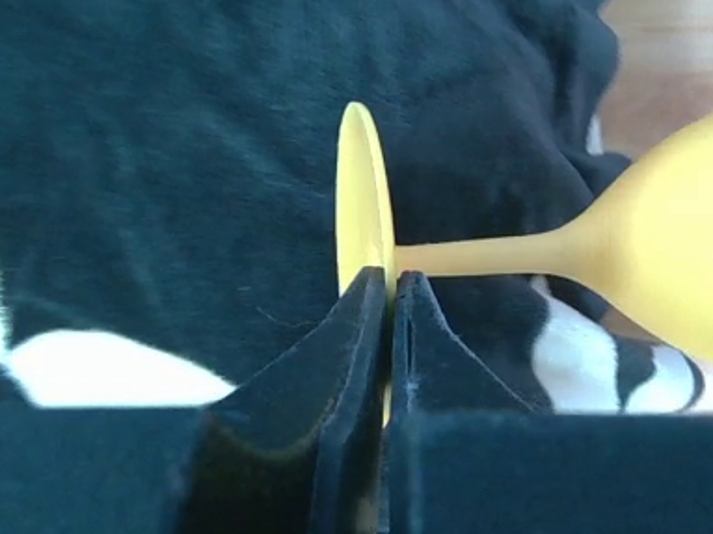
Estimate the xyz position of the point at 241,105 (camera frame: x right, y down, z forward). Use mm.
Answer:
(-33, -47, 210)

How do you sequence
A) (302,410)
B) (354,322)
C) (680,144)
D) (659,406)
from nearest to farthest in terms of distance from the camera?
(302,410), (354,322), (680,144), (659,406)

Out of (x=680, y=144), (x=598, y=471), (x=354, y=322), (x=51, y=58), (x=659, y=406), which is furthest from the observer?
(x=659, y=406)

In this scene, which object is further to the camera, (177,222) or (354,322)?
(177,222)

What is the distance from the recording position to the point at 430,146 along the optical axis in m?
0.219

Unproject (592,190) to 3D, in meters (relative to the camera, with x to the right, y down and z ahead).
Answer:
(0.092, -0.029, 0.272)

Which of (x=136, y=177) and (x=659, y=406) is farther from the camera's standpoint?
(x=659, y=406)

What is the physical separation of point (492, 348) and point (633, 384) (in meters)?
0.079

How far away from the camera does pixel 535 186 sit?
242mm

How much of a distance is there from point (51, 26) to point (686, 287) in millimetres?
188

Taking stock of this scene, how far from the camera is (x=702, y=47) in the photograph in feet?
1.227

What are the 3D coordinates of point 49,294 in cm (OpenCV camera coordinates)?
(-9.3, 0.8, 23.1)

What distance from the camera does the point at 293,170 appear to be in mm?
212

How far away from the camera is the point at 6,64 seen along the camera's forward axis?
0.712 ft

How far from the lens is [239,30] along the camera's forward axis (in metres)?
0.210

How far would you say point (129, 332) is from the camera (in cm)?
23.0

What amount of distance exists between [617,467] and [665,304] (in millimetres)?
144

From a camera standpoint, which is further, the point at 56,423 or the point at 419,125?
the point at 419,125

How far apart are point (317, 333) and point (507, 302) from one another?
140 millimetres

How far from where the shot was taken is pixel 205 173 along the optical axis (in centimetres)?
21.3

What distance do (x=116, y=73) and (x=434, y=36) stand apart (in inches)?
3.77

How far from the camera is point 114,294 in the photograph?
0.742 ft

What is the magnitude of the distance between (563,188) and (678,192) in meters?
0.092
